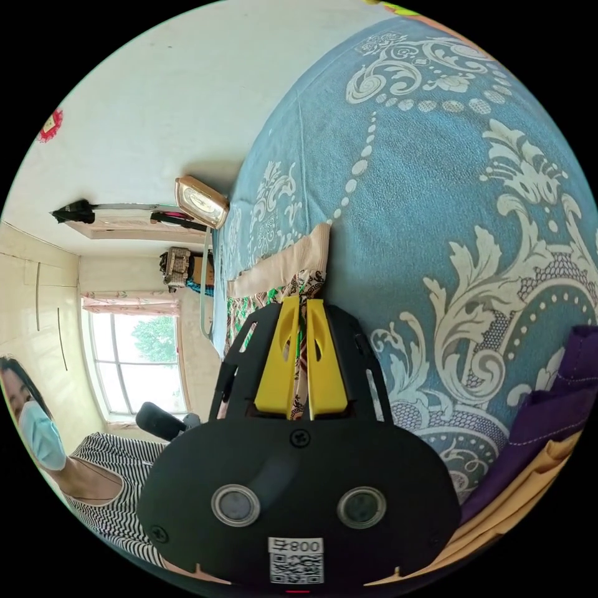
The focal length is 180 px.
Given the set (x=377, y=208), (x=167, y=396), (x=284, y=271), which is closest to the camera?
(x=377, y=208)

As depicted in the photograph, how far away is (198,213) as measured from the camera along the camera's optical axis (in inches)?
53.50

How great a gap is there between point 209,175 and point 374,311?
1.46m

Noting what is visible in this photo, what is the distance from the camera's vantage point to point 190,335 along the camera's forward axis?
404.9 cm

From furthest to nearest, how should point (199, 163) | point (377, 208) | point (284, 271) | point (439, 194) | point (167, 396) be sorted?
point (167, 396)
point (199, 163)
point (284, 271)
point (377, 208)
point (439, 194)

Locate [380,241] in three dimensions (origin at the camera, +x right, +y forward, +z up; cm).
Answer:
(8.6, 17.2, 6.8)

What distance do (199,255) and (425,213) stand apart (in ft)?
13.45

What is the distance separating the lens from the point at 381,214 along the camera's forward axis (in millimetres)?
169

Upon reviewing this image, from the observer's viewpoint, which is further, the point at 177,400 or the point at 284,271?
the point at 177,400

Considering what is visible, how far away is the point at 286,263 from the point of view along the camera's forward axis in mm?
333

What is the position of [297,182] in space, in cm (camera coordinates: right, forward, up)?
(-0.9, 33.6, 27.2)

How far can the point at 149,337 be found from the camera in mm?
3601

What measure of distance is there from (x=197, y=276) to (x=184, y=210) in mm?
2106

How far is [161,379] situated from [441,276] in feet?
19.63

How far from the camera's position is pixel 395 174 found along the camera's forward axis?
0.15 meters

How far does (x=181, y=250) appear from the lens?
2.85m

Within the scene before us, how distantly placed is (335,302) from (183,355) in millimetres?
5108

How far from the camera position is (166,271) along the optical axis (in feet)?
8.91

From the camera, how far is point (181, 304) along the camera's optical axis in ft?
12.60

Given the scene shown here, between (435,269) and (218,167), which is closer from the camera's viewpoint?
(435,269)

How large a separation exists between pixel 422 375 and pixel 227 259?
116.0 centimetres

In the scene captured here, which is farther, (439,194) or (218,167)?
(218,167)

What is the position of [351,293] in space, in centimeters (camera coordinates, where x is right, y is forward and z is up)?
(6.1, 21.0, 1.3)
